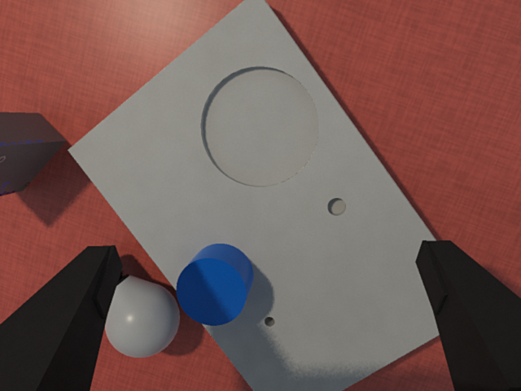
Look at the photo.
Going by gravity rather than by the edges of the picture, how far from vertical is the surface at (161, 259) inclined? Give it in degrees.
90°.
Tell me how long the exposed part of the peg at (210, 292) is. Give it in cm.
2 cm.
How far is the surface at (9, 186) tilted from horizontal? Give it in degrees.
90°.
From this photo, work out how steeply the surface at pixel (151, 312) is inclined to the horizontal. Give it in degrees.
49°.
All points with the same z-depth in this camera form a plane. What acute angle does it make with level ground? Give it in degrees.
13°.
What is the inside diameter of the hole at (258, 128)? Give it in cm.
5 cm.
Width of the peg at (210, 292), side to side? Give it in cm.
3 cm.
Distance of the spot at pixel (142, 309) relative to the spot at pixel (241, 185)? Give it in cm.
8 cm.
